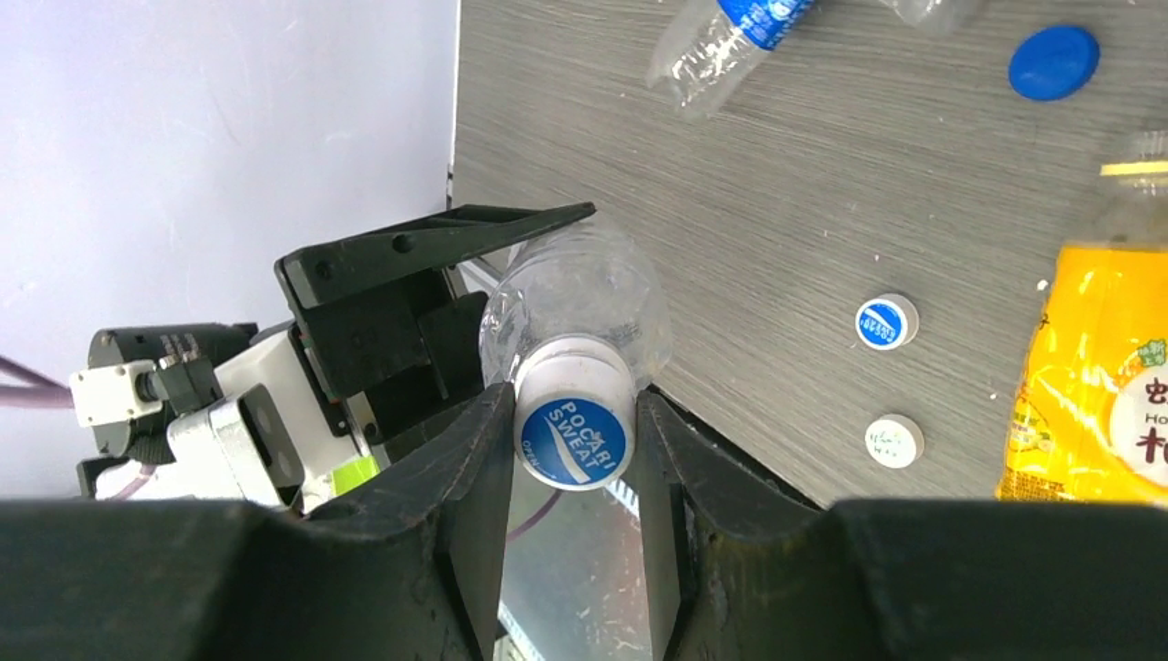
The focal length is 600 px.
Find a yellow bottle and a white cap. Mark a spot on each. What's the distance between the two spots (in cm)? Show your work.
Yellow bottle: at (1088, 426), depth ≈ 23.6 cm
White cap: at (894, 439), depth ≈ 34.4 cm
Gap in the image plane ≈ 3.4 cm
Depth gap = 34.4 - 23.6 = 10.8 cm
Total distance = √(gap in the image plane² + depth gap²) = √(3.4² + 10.8²) = 11.3 cm
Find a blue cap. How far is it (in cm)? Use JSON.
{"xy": [1057, 55], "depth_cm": 25.4}
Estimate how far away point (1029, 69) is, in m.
0.262
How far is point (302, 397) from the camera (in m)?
0.239
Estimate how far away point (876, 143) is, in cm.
33.0
